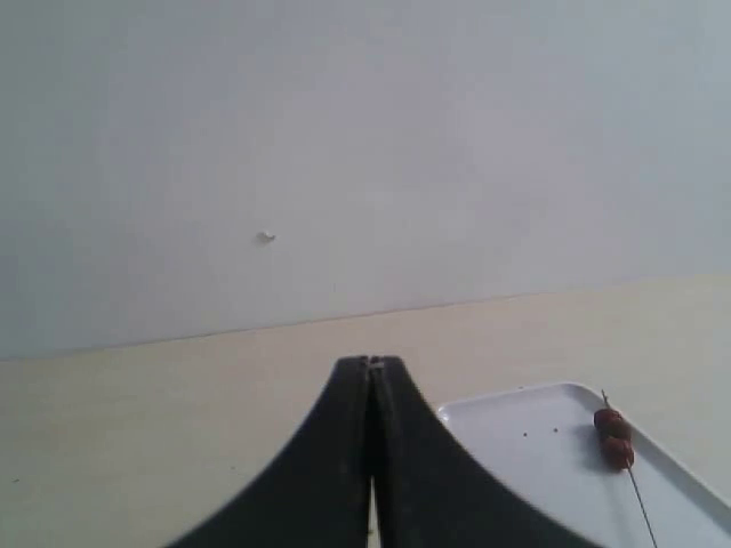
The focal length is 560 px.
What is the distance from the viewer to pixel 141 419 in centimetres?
53.3

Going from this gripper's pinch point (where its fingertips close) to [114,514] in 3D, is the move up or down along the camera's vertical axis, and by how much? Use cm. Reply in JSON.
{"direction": "down", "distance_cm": 17.0}

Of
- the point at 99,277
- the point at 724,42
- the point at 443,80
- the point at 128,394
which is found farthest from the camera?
the point at 724,42

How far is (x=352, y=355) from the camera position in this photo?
653 millimetres

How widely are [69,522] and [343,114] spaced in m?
0.455

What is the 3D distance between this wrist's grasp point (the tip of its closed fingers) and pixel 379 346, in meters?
0.562

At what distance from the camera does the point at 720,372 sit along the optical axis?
2.182 feet

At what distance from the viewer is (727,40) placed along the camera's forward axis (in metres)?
0.762

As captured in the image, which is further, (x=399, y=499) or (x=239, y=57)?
(x=239, y=57)

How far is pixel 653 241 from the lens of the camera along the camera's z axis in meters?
0.871

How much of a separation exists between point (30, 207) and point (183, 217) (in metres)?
0.144

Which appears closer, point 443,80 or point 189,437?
point 189,437

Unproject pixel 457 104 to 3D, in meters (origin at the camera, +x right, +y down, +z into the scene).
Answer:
(0.111, -0.172, 0.672)

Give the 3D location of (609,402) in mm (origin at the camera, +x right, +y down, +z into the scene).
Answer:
(258, 162, 598)

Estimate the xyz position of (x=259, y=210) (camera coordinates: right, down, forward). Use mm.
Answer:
(-119, -43, 643)

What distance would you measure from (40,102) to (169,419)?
0.322m

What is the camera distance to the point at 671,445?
541mm

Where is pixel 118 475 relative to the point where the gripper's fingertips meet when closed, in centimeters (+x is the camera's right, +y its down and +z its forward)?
(-20.3, 15.5, 34.7)

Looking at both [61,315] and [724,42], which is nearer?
[61,315]

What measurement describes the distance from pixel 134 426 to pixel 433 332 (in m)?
0.358

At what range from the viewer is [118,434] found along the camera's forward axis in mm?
511

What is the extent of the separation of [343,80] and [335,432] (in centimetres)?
57.2

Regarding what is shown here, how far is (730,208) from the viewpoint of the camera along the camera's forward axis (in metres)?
0.897

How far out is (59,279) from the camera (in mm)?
599

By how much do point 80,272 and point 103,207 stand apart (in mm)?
77

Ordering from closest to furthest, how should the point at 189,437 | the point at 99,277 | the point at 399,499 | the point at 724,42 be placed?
the point at 399,499, the point at 189,437, the point at 99,277, the point at 724,42

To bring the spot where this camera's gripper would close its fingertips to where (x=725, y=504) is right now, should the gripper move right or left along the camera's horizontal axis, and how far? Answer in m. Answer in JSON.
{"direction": "right", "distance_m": 0.294}
